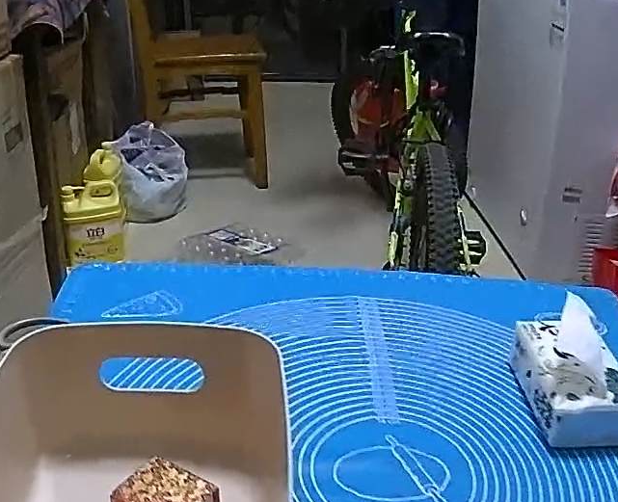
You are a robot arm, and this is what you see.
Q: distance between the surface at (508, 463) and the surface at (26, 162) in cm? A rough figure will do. 111 cm
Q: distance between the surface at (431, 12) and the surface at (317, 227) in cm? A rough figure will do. 88 cm
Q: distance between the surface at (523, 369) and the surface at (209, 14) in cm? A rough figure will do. 293 cm
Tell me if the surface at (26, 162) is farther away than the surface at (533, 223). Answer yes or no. no
